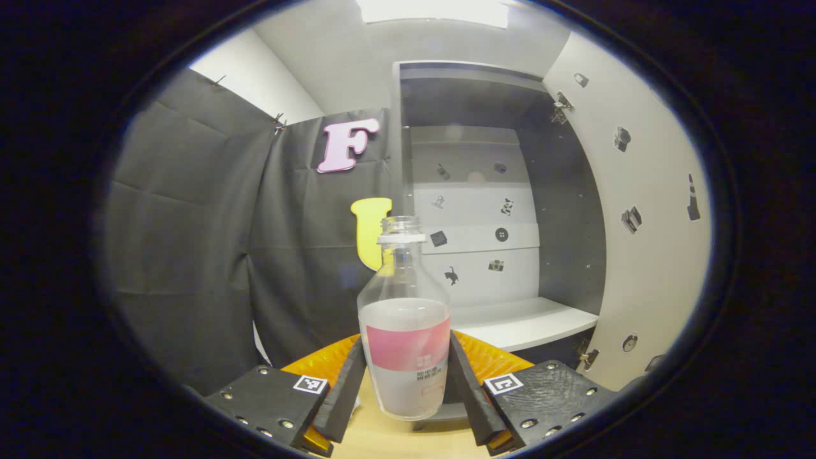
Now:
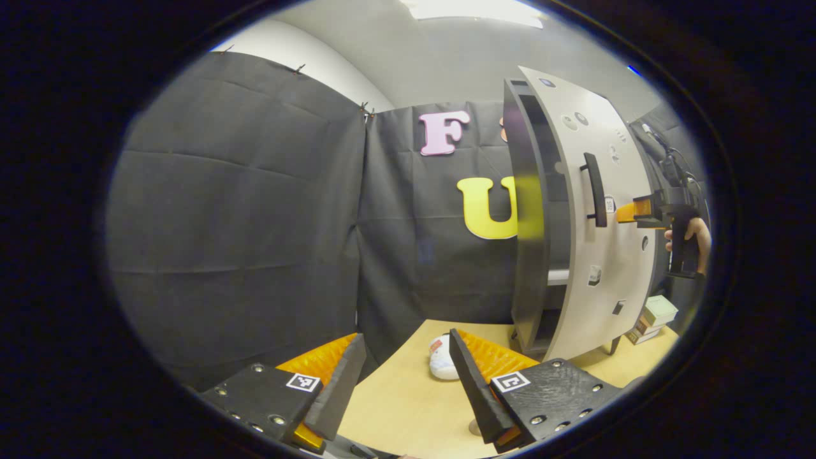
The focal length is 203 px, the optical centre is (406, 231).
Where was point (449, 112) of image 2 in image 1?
[358, 121]
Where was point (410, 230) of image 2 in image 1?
[298, 261]
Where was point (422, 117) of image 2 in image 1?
[327, 128]
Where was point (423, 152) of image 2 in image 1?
[320, 168]
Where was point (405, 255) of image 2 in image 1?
[294, 289]
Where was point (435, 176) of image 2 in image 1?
[329, 197]
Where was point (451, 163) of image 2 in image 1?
[348, 181]
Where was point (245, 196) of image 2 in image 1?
[142, 222]
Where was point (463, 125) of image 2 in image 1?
[369, 135]
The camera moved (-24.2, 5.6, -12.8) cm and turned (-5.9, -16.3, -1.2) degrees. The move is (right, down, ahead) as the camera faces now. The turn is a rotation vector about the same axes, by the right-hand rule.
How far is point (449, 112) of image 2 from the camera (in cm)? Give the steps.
In image 1: (358, 121)
Lens distortion: too large to triangulate
Depth ≈ 102.9 cm
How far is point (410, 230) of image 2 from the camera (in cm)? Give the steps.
In image 1: (298, 261)
Lens distortion: too large to triangulate
Depth ≈ 99.5 cm
